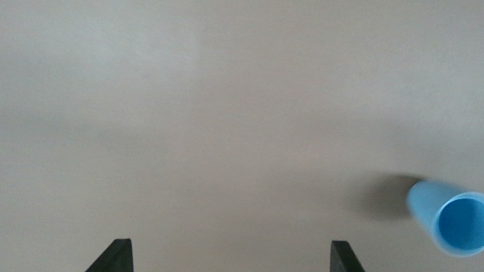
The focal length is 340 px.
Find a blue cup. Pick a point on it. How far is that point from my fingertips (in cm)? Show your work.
Where the fingertips would meet: at (231, 260), depth ≈ 16.4 cm
Blue cup: at (461, 218), depth ≈ 44.3 cm
Forward = object depth − fingertip depth = 44.3 − 16.4 = 27.9 cm
Right of the fingertips ≈ 28.8 cm
Down from the fingertips ≈ 5.1 cm
Total distance = √(forward² + right² + down²) = √(27.9² + 28.8² + 5.1²) = 40.4 cm
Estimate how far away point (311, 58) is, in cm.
46.9
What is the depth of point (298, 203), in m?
0.500
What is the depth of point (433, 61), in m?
0.464
